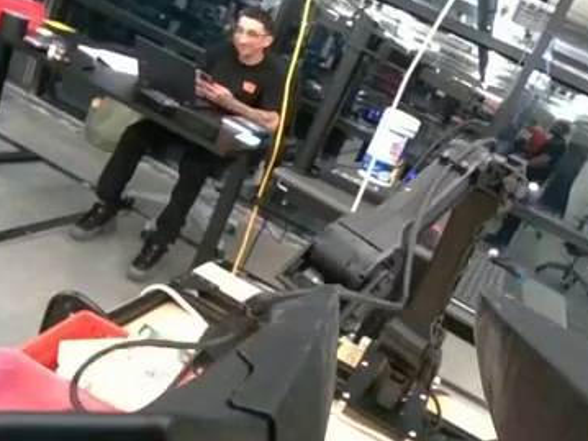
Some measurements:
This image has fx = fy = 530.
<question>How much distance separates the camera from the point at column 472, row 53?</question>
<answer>331.0cm.</answer>
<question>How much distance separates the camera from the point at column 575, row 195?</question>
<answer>329.1cm.</answer>
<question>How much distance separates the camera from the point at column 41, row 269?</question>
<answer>240.6cm.</answer>
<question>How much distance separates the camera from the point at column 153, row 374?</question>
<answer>60.4cm.</answer>
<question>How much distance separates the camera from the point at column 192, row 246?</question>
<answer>303.5cm.</answer>
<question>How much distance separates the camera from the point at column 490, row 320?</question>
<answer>9.1cm.</answer>
